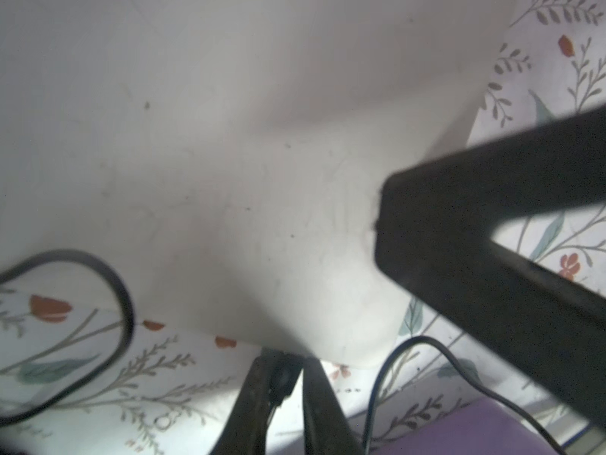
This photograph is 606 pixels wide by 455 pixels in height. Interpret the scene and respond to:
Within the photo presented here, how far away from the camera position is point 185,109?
0.228 ft

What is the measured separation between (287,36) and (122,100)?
49mm

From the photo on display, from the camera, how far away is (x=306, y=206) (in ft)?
0.254

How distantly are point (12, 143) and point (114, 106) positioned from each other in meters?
0.024

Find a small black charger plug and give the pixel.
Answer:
(280, 376)

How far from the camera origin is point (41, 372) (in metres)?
0.073

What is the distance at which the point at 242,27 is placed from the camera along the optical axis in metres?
0.071

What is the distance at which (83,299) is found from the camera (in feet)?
0.232

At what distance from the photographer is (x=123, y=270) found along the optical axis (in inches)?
2.73

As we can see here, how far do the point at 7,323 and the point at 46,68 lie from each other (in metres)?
0.068

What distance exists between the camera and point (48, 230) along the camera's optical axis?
0.063 meters

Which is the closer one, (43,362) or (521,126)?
(43,362)

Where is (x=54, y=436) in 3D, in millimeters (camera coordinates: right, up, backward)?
(-78, -62, -77)

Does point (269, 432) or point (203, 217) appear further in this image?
point (269, 432)

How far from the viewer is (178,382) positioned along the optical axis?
8.3cm

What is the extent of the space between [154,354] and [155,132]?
64 millimetres

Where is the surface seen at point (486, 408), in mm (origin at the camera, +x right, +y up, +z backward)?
(81, -74, -116)

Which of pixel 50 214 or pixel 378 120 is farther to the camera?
pixel 378 120
